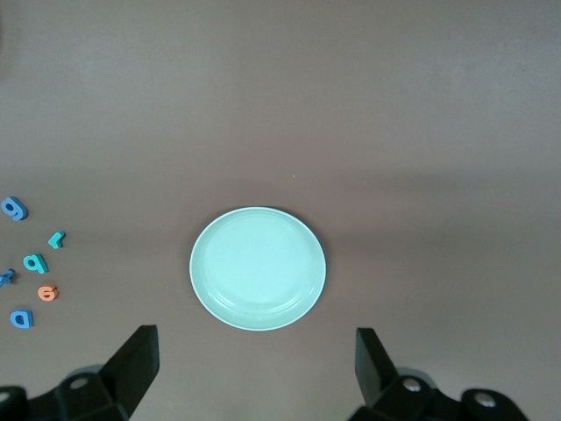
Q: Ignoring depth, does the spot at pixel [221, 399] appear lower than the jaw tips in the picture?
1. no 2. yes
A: 2.
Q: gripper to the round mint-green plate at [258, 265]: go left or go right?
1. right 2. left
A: 2.
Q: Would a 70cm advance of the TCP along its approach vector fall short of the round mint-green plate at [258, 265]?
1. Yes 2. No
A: 2.
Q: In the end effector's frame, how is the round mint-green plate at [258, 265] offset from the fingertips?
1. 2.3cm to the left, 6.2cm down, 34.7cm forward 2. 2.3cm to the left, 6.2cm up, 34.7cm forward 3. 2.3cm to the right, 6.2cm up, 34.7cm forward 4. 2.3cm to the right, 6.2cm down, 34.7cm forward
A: 1.
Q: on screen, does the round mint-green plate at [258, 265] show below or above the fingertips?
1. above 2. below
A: 1.
